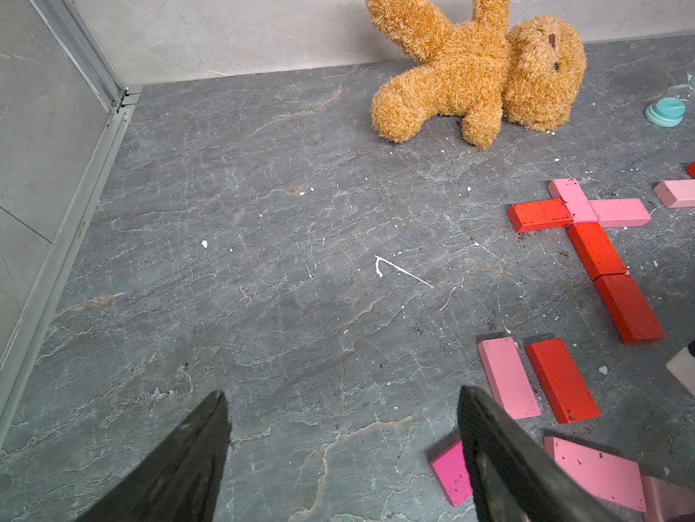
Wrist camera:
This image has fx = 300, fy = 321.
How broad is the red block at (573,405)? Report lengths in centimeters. Roughly 3.4 centimeters.
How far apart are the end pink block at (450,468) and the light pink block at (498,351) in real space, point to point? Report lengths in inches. I get 3.9 inches.
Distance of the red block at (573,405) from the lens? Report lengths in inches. About 9.8 inches.
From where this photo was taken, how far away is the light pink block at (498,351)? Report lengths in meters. Looks like 0.271 meters.
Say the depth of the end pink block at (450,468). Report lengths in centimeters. It's about 22.9 centimeters away.
